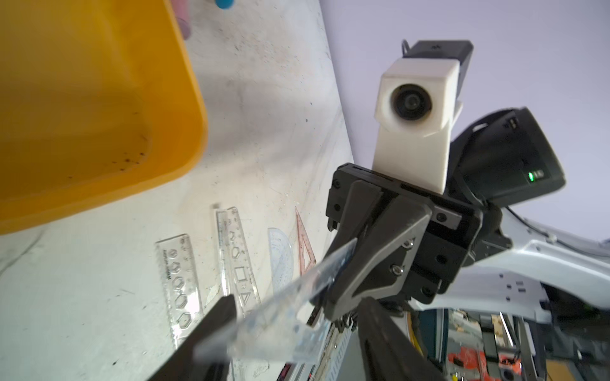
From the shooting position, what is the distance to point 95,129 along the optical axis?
168 mm

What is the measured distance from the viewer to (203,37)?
10.50 inches

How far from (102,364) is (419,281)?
0.24m

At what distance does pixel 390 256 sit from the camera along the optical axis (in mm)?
149

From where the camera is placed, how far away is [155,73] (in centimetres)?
18.7

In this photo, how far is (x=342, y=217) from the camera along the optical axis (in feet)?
0.48

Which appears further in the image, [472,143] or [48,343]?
[472,143]

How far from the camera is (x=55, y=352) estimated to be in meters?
0.14

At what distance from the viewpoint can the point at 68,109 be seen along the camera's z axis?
156 millimetres

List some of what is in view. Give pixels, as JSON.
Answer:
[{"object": "clear ruler", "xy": [290, 297]}]

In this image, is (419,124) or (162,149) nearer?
(419,124)

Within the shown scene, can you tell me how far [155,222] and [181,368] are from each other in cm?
17.2

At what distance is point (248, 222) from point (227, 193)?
0.05 meters

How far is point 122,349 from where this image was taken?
167mm

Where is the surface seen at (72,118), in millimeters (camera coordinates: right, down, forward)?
(-168, -48, 157)

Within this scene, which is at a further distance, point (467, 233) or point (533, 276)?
point (533, 276)

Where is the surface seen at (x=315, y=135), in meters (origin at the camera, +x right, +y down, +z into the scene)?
(0.036, -0.116, 0.505)

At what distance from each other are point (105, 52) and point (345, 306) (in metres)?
0.26
